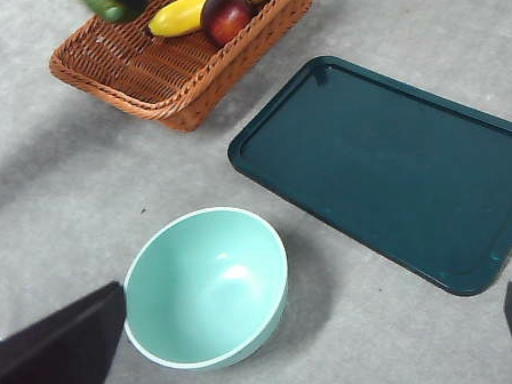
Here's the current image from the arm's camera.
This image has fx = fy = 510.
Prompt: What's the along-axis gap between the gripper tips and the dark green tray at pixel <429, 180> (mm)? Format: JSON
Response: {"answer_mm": 298}

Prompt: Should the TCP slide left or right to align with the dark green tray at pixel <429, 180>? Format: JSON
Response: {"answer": "right"}

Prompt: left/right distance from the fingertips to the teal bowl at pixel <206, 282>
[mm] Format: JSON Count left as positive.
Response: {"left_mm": 87}

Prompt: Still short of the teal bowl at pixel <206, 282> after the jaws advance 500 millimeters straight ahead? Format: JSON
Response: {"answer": false}

